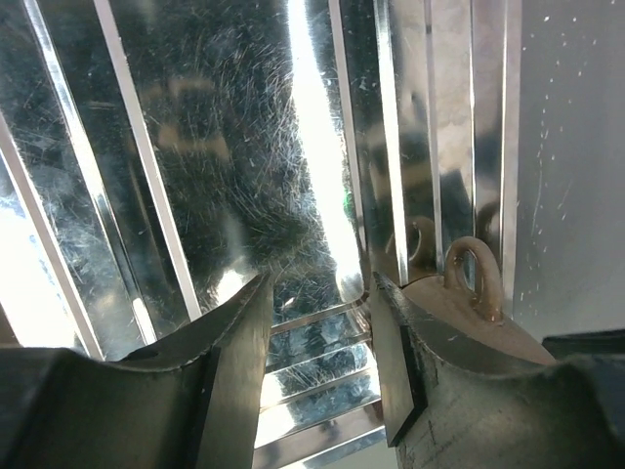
- point (159, 264) camera depth: 16.1 cm
- relative depth point (578, 23) wrt point (126, 147): 5.1 cm
- farther from lens, point (32, 88) or point (170, 341): point (32, 88)
